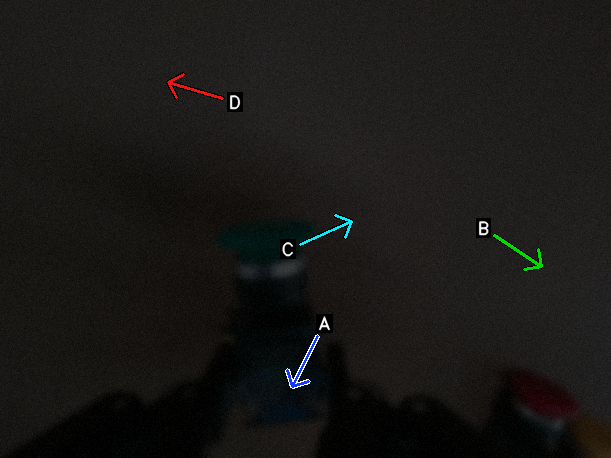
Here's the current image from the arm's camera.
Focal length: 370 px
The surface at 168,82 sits 184mm from the camera.
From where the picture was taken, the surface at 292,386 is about 141mm away.
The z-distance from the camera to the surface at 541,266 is 233mm.
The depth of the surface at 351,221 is 211mm.
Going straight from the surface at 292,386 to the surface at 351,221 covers 101mm.
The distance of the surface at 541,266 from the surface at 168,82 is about 244mm.
